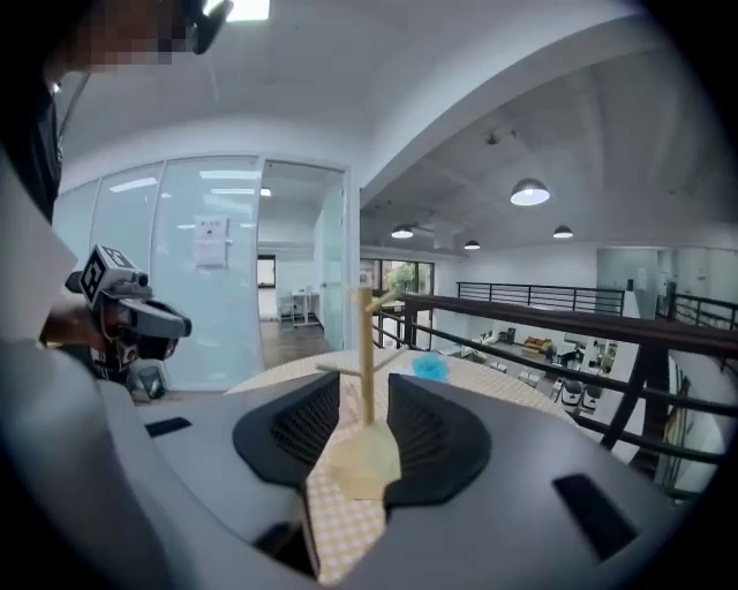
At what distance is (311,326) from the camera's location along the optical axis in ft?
13.197

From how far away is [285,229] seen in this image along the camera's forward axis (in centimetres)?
420.7

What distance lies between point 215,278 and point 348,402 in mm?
1710

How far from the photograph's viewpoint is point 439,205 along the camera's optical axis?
15.583 feet

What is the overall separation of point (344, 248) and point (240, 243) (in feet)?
3.501

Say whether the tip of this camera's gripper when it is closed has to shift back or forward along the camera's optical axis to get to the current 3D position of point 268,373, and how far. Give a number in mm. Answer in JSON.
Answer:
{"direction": "forward", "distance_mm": 470}

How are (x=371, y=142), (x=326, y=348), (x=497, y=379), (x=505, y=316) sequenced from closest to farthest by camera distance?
(x=497, y=379) < (x=505, y=316) < (x=371, y=142) < (x=326, y=348)

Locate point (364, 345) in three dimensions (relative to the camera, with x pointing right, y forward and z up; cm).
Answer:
(0.0, 23.0, -7.4)

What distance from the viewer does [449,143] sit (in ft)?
7.972

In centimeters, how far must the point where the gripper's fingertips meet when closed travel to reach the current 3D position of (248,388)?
58.9

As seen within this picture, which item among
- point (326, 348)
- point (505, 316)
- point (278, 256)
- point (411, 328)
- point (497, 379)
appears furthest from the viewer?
point (278, 256)

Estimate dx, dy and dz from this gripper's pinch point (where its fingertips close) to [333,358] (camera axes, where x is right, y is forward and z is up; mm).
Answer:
(-133, 633, -251)

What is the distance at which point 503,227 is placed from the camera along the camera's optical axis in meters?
4.686

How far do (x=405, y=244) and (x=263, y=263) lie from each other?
4.392 metres

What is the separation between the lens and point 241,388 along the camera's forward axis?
1.504ft

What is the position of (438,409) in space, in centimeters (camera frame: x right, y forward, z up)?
(3.5, 7.0, -5.7)

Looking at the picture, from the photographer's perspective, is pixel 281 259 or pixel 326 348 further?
pixel 281 259

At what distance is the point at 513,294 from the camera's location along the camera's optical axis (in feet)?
15.732

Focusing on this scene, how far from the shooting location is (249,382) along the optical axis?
19.98 inches

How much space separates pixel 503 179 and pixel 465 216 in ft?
6.484

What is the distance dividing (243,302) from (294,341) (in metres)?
1.728

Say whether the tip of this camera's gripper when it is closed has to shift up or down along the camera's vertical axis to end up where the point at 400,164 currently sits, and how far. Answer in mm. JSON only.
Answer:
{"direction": "up", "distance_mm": 1230}

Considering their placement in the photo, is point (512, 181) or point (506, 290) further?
point (506, 290)

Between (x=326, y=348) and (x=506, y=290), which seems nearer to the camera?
(x=326, y=348)

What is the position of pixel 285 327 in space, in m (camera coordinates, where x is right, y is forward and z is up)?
(-1.902, 3.894, -0.884)

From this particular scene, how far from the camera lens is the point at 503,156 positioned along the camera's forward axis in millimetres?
2372

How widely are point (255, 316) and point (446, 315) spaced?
6.199 meters
